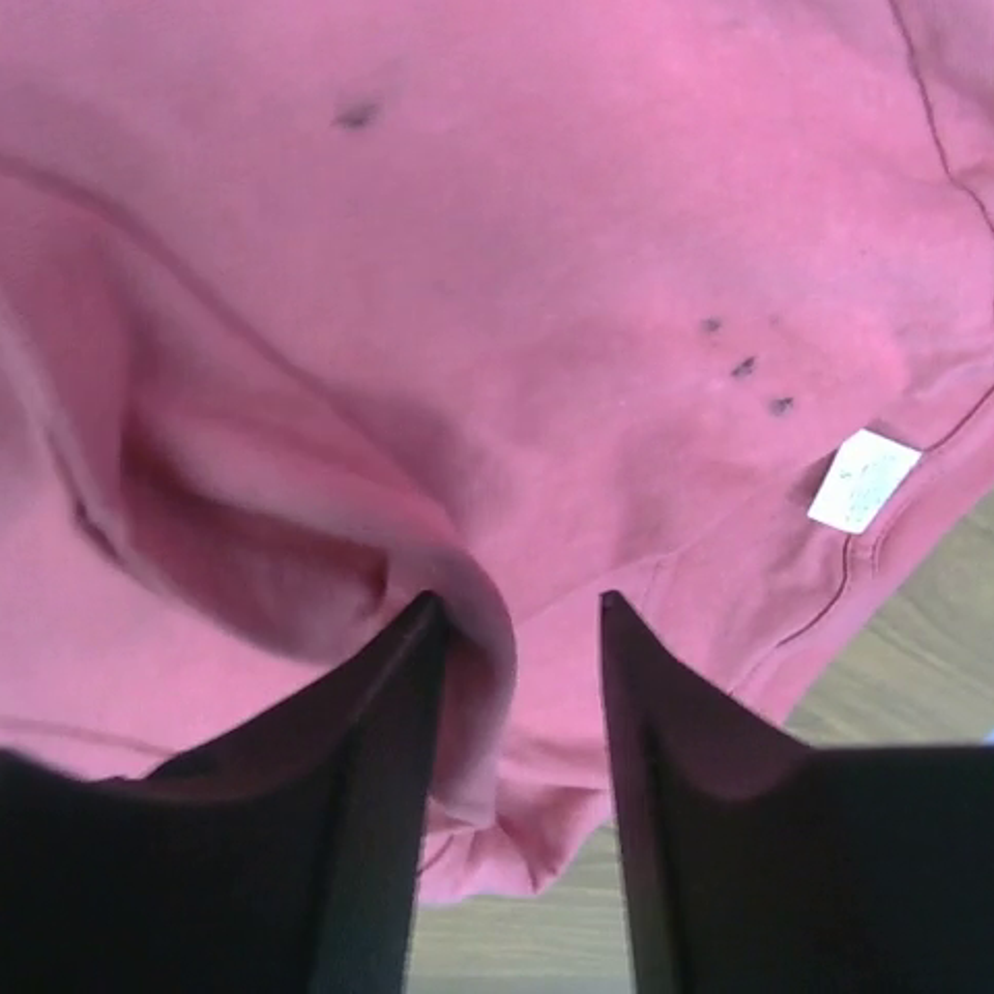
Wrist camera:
### The small white neck tag is the destination. Which way should the cloth at (299, 311) be pushed: left or right?
A: left B: right
B

### Relative to the small white neck tag, is the cloth at (299, 311) up or down in the image?
A: down B: up
B

### With respect to the camera, is the cloth at (299, 311) moved farther or closer when it's brought to the small white neck tag?
A: closer B: farther
B

